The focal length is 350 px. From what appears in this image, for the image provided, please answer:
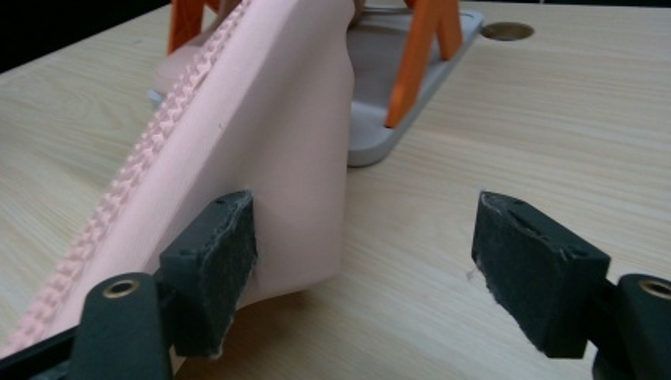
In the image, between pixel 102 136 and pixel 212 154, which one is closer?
pixel 212 154

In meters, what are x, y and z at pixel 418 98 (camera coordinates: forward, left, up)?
(0.247, -0.060, 0.065)

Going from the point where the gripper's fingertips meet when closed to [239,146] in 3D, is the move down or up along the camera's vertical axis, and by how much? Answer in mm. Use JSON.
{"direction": "up", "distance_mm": 19}

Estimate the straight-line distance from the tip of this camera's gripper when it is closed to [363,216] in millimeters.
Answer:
79

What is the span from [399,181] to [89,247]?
156 millimetres

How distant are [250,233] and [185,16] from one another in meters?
0.313

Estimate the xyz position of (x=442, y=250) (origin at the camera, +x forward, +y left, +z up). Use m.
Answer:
(0.168, -0.052, -0.030)

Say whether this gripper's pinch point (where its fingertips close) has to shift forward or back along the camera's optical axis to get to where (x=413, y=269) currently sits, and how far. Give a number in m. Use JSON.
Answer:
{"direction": "forward", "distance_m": 0.050}

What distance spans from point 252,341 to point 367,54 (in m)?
0.264

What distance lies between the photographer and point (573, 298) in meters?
0.064

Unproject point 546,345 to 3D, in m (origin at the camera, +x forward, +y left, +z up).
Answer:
(0.068, -0.042, -0.031)

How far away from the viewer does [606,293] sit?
0.064 meters

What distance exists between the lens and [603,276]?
6.3cm

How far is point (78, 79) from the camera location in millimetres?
393

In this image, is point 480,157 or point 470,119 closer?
point 480,157

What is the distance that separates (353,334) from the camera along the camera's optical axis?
144 millimetres

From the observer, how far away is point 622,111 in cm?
22.9

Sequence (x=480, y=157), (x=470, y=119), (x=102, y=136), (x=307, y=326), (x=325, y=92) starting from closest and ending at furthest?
(x=325, y=92) < (x=307, y=326) < (x=480, y=157) < (x=470, y=119) < (x=102, y=136)

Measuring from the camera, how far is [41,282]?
0.186 meters

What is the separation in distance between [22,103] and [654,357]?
50.5 centimetres

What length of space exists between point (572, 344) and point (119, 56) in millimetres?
527

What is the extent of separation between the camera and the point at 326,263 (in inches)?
5.38

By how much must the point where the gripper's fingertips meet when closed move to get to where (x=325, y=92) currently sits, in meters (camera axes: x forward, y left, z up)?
(0.012, 0.012, 0.041)

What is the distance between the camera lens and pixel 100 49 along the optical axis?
1.515 ft

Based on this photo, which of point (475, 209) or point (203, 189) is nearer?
point (203, 189)

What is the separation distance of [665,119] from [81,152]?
420mm

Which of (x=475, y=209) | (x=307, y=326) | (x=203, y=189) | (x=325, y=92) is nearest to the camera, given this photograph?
(x=203, y=189)
